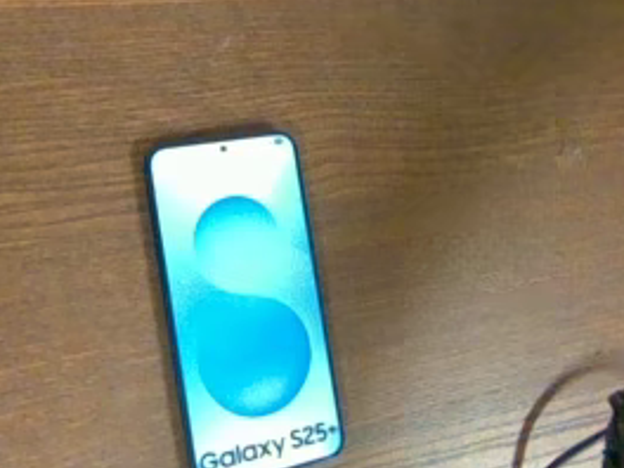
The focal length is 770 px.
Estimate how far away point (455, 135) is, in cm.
42.7
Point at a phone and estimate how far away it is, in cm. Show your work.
Position in the image: (249, 346)
Opposite edges: (169, 320), (321, 295)
Size in pixels = sqrt((321 - 169)**2 + (320 - 295)**2) = 154 px
True size ~ 7.5 cm
Depth = focal length * true size / size in pixels = 770 * 7.5 / 154 = 37.5 cm
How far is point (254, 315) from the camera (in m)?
0.361
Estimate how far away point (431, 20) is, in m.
0.432
